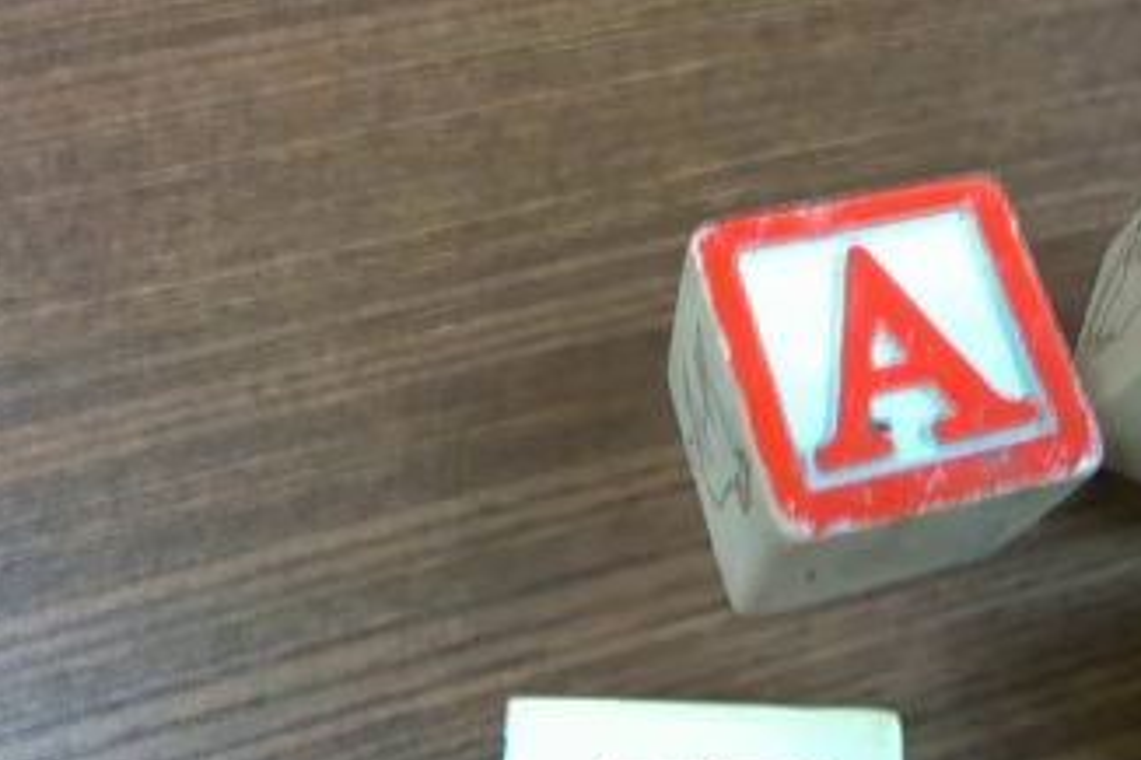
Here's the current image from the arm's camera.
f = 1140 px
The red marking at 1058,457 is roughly 2.9 centimetres across.
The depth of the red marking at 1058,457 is 9.5 centimetres.
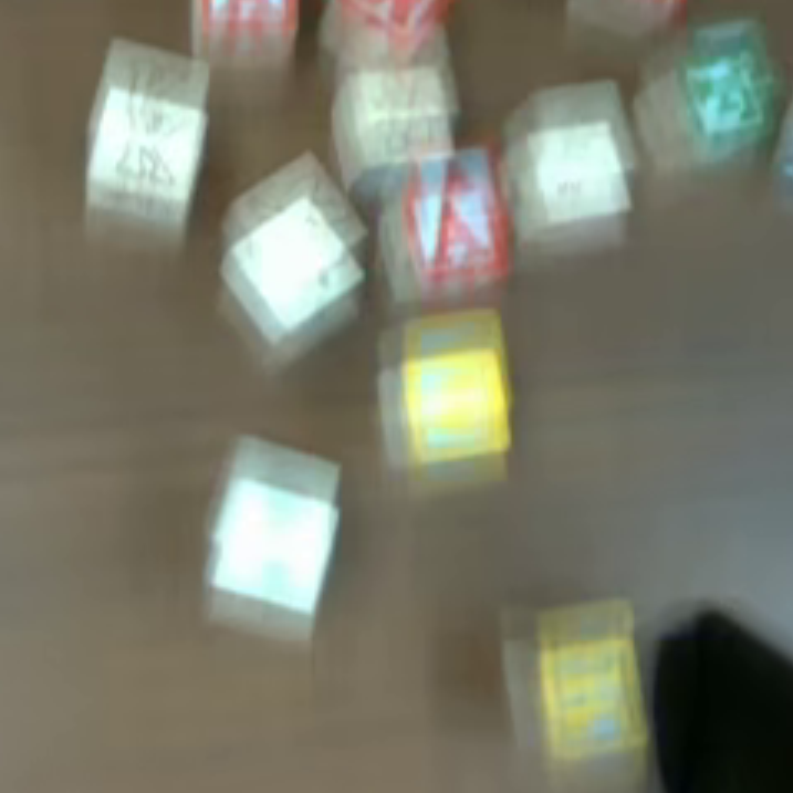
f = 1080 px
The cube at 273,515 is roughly 3.4 centimetres across.
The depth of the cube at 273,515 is 29.6 centimetres.
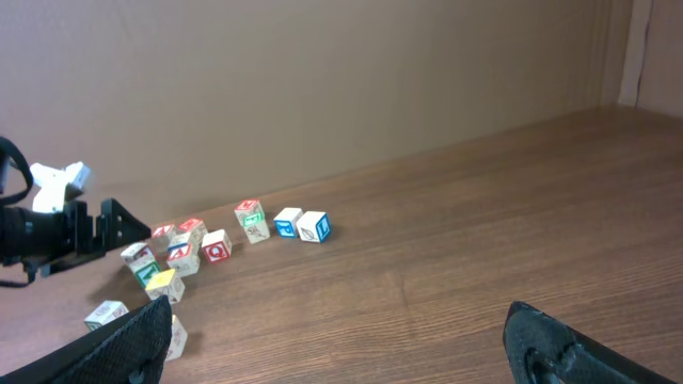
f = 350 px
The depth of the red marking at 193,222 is 53.3 centimetres.
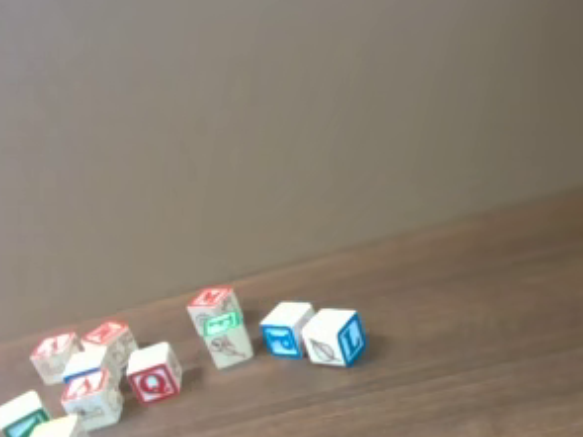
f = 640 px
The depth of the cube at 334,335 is 44.5 centimetres.
